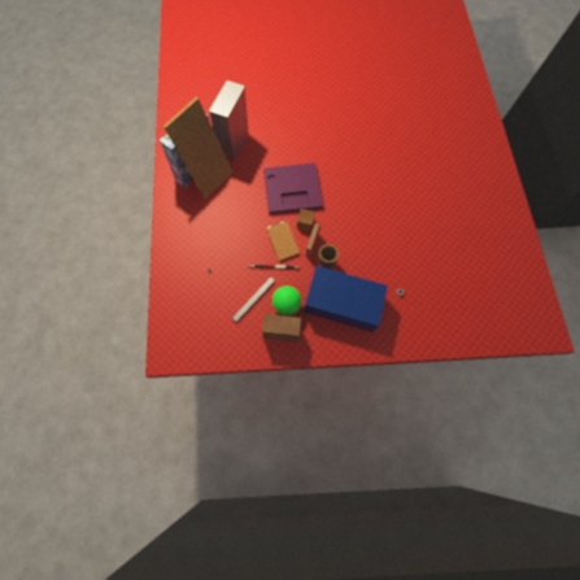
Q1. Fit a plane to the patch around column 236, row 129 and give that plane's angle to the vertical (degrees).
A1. 0°

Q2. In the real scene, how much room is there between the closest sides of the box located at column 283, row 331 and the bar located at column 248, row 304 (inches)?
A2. 2.0 inches

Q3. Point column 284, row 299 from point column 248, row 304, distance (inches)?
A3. 4.2 inches

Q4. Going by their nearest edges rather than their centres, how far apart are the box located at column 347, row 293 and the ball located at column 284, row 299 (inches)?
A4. 0.4 inches

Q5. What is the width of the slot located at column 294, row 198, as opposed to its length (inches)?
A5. 1.5 inches

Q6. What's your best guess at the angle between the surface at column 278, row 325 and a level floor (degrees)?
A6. 0°

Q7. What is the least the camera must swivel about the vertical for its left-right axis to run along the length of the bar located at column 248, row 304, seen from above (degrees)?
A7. 49°

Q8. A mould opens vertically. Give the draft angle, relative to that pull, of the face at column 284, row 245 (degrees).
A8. 75°

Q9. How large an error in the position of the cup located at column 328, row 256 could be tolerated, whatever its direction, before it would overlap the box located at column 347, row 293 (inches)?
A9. 0.7 inches

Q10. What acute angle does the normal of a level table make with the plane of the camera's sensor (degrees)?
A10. 71°

